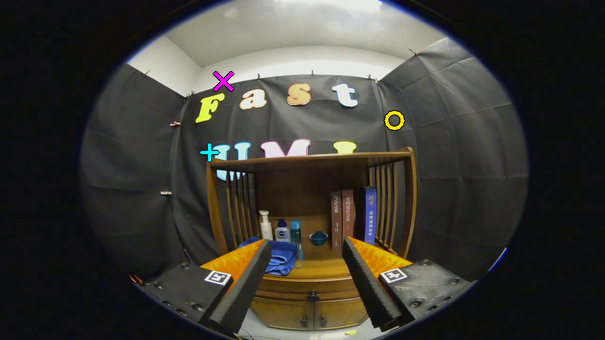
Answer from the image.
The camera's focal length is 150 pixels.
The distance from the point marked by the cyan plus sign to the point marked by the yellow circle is 60.3in.
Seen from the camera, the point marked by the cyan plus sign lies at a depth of 40.2in.
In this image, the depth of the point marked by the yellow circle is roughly 42.3in.
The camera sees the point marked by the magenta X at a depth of 46.1in.
